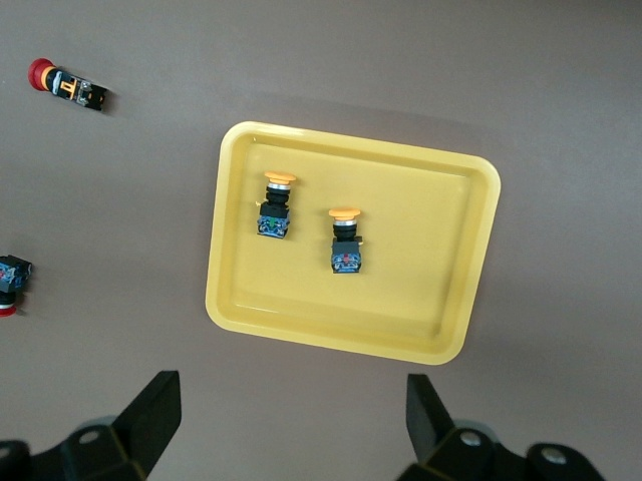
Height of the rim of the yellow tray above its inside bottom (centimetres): 2.7 cm
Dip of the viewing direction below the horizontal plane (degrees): 79°
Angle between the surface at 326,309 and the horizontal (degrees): 1°
